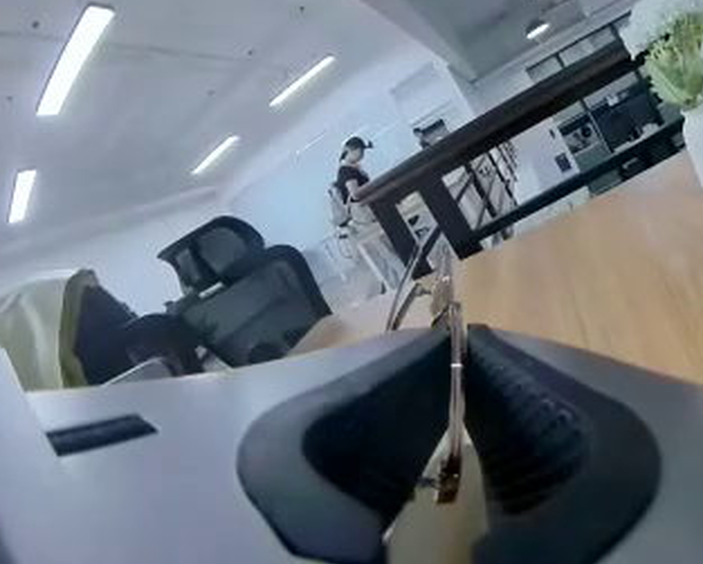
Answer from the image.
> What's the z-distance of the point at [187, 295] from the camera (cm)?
112.5 cm.
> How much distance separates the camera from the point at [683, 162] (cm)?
38.9 cm.
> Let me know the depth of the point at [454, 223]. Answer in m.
0.813 m.
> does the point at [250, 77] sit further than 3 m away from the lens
Yes.
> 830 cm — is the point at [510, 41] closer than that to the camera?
Yes.
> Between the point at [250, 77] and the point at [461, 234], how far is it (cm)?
547.5 cm.
